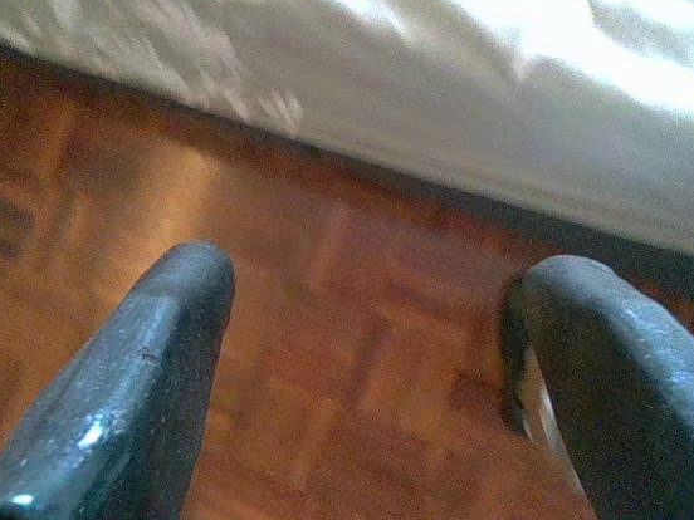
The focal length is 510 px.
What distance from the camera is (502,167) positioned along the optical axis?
38.7 centimetres

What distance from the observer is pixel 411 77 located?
0.324 metres

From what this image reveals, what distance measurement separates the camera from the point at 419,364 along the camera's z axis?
67.7cm

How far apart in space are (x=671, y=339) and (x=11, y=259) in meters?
0.989

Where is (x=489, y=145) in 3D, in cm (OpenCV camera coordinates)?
(10.3, -8.3, 36.4)

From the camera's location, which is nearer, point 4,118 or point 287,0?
point 287,0

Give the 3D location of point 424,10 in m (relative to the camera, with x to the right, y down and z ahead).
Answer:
(0.042, -0.137, 0.273)

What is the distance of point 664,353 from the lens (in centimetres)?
6.5

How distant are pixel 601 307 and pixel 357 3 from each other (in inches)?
10.31

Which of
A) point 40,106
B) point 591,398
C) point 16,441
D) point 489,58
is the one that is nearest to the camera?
point 16,441

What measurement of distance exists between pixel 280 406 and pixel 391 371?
0.158m

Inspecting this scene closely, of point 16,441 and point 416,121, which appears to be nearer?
point 16,441

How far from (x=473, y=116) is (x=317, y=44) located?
0.115 meters

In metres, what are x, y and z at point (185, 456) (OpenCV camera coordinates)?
(-0.023, 0.028, 0.073)

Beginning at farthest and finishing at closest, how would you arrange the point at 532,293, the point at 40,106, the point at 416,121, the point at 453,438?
the point at 40,106, the point at 453,438, the point at 416,121, the point at 532,293

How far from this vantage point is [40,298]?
32.60 inches

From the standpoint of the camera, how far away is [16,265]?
2.761ft

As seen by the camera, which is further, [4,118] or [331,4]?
[4,118]

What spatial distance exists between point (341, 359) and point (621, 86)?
49.9 centimetres

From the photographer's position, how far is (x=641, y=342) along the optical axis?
67mm

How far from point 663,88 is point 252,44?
26.2 centimetres

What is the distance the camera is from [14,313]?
0.835 meters

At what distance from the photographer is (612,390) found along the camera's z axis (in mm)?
72
